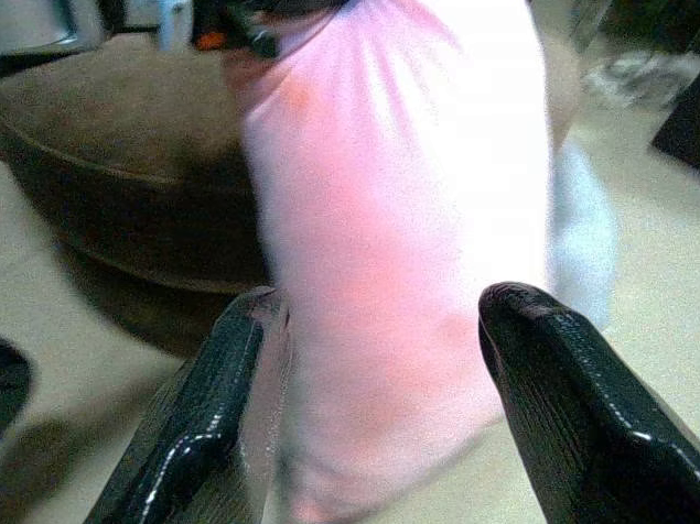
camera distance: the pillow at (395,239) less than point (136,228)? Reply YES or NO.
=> YES
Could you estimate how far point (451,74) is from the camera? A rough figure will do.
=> 27 centimeters
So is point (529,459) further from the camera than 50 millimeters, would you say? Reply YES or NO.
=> YES
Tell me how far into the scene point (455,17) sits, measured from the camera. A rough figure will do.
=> 27 centimeters
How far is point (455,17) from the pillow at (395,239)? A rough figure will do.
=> 14 centimeters
